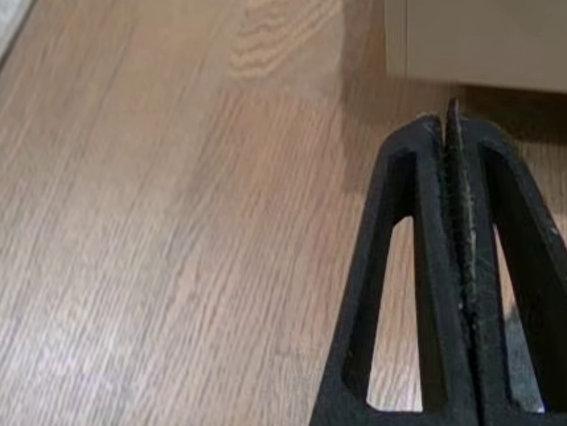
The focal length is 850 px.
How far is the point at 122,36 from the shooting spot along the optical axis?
1025 millimetres

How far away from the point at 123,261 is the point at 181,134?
0.160m

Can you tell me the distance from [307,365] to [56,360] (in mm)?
232

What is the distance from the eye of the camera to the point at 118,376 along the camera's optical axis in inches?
31.53

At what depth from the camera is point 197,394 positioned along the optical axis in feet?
2.567

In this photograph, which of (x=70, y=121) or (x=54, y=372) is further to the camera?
(x=70, y=121)

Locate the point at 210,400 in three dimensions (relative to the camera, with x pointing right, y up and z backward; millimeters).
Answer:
(-64, -165, -778)

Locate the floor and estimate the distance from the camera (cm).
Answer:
[163, 226], 87.9 cm

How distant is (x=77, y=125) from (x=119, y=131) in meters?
0.049

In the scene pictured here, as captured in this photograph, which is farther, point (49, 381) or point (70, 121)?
point (70, 121)

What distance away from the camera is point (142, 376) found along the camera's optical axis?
798 millimetres

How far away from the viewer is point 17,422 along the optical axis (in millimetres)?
789

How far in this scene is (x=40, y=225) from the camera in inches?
35.28

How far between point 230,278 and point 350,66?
292 millimetres

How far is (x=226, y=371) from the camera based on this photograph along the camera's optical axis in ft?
2.595

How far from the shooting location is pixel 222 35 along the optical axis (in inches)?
39.74

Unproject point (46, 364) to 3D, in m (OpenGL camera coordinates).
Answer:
(-0.216, -0.137, -0.814)
